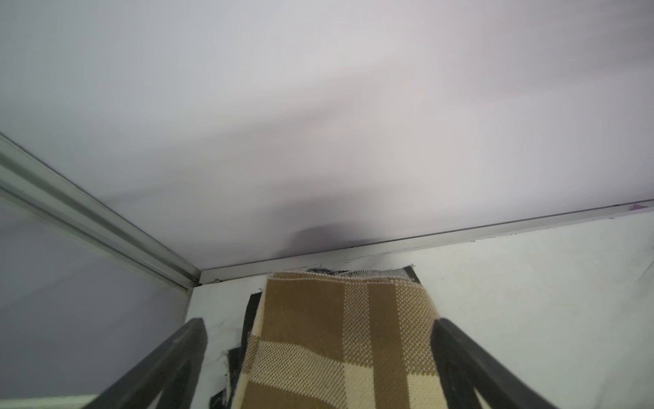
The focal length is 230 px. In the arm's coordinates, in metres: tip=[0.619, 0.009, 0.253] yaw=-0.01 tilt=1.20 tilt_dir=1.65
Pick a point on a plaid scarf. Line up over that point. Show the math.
Plaid scarf: at (336, 336)
Spot straight below the gripper: (355, 370)
Error right in the image ~ -0.015 m
Error up in the image ~ 0.024 m
Image right, in the arm's axes = (cos(yaw), sin(yaw)) = (cos(-0.01), sin(-0.01)) = (1.000, -0.010)
Image up, in the arm's axes = (-sin(yaw), cos(yaw)) = (0.010, 1.000)
Move = error right * image right + error up * image up = -0.015 * (1.000, -0.010) + 0.024 * (0.010, 1.000) = (-0.015, 0.024) m
Target = tip + move = (0.619, 0.009) + (-0.015, 0.024) = (0.604, 0.033) m
Distance to move = sqrt((-0.015)**2 + 0.024**2) = 0.028 m
Lined up to begin with (within 0.02 m)? 0.028 >= 0.02, so no
